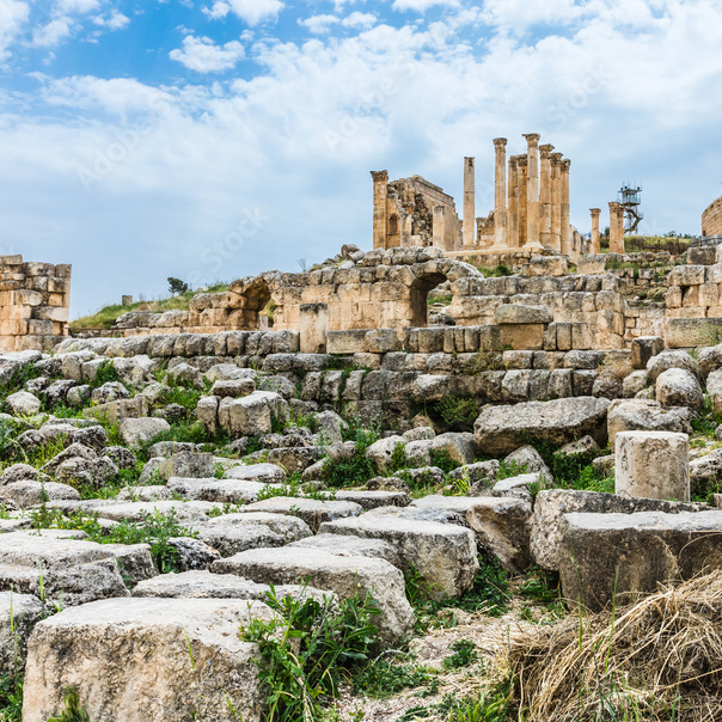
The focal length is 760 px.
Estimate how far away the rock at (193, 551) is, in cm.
416.0
